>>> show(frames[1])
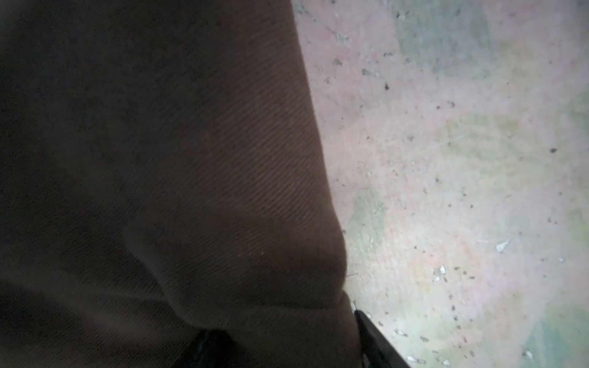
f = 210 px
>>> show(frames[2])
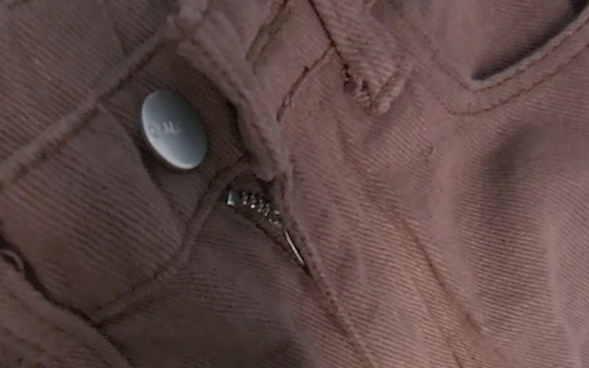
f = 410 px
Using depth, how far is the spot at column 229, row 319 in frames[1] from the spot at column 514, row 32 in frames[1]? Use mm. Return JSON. {"result_mm": 154}
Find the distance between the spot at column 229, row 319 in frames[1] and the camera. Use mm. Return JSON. {"result_mm": 74}
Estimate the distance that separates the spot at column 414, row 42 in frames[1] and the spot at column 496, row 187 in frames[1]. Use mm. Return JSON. {"result_mm": 72}
